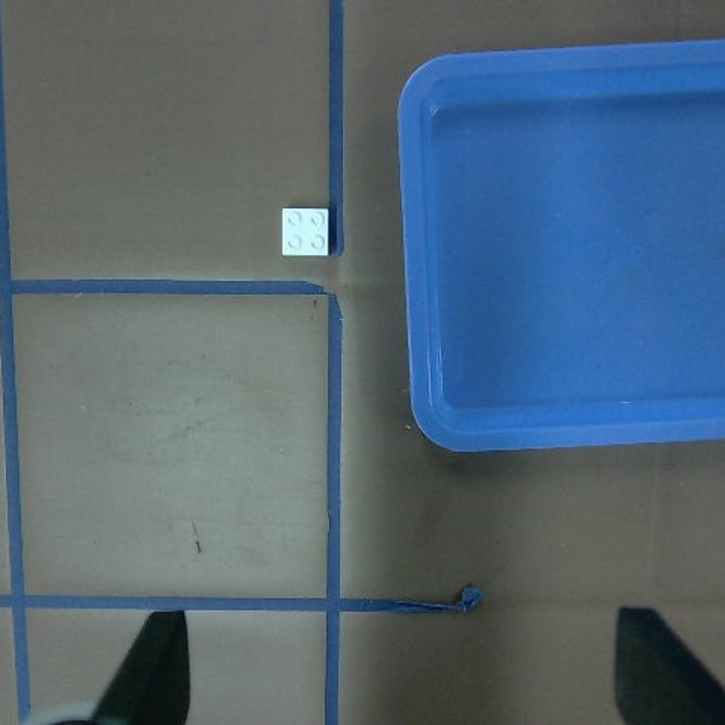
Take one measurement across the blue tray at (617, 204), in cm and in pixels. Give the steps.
Real span ~ 26.6 cm
Opposite edges: (612, 47), (631, 441)
Span in pixels = sqrt((631 - 612)**2 + (441 - 47)**2) = 394 px
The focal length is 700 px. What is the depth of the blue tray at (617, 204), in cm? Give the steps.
Depth = focal length * real span / span in pixels = 700 * 26.6 / 394 = 47.3 cm
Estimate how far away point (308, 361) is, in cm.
51.7
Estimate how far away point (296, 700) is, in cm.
54.5
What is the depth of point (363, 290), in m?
0.510
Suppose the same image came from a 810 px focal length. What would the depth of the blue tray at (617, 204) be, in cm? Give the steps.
Depth = focal length * real span / span in pixels = 810 * 26.6 / 394 = 54.7 cm
